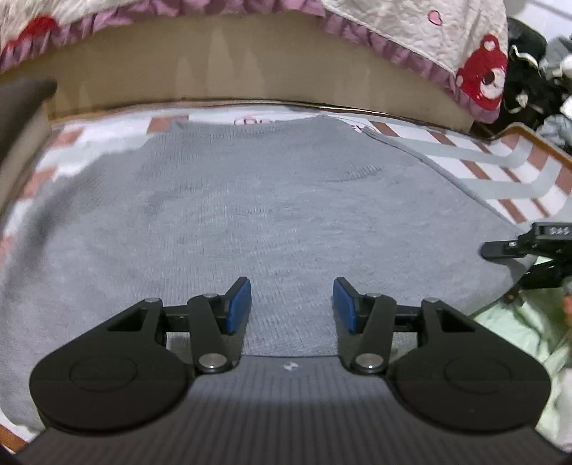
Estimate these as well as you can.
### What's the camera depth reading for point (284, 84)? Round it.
20 inches

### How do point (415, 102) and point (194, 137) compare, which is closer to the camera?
Point (194, 137)

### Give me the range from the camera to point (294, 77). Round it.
20 inches

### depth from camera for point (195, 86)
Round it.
19 inches

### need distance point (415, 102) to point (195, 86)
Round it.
21 inches

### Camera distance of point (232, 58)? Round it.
18 inches

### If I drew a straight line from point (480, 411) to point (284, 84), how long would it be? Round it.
23 inches

